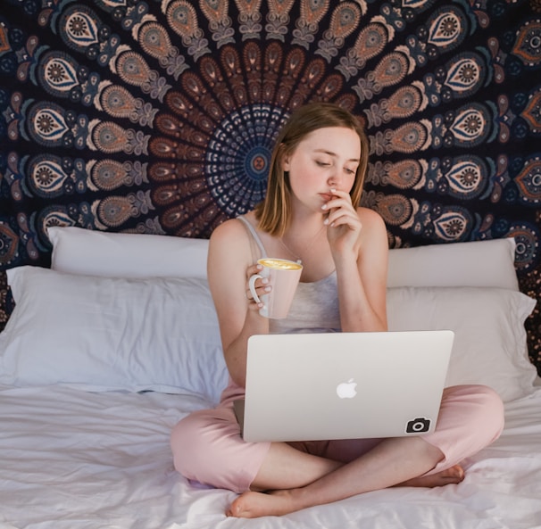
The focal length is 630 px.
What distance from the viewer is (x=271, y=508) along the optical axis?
1.20 metres

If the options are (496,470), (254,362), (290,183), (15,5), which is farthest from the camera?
(15,5)

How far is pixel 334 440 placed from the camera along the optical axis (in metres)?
1.38

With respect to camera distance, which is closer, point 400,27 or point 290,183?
point 290,183

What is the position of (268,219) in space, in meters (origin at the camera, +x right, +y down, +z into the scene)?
(-0.01, -0.12, 1.69)

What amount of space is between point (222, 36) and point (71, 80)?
1.79 ft

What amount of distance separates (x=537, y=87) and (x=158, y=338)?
1575 mm

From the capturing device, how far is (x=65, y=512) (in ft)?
3.75

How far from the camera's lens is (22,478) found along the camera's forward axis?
126cm

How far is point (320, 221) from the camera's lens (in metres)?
1.75

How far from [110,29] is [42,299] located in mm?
963

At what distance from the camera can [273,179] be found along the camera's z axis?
5.59 ft

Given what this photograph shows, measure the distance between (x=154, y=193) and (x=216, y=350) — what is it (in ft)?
2.26

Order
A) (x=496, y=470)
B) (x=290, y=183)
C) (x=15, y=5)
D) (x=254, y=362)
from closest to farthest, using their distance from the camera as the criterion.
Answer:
(x=254, y=362), (x=496, y=470), (x=290, y=183), (x=15, y=5)

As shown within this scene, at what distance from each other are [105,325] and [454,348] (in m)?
1.04

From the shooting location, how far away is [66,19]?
2.14m

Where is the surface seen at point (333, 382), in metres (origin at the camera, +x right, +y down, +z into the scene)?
(0.11, 0.21, 1.12)

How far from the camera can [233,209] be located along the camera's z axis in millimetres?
2279

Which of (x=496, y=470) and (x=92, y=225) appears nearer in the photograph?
(x=496, y=470)

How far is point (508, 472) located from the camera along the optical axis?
51.8 inches

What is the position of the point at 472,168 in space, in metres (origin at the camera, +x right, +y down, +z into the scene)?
(0.73, -0.35, 2.27)

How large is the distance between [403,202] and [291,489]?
1.31 m
